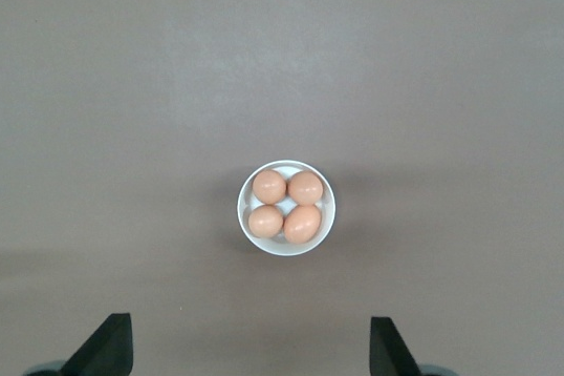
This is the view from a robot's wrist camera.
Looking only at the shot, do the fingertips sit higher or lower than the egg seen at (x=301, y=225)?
lower
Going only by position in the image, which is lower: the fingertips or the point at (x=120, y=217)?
the fingertips
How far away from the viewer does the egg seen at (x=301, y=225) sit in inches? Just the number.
19.5
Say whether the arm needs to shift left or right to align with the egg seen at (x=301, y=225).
right
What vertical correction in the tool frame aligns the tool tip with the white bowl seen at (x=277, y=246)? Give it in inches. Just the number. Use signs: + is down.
2.6
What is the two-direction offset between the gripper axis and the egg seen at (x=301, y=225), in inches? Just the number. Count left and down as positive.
(-1.5, 1.5)
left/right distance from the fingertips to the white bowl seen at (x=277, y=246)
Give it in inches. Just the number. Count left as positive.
-0.3
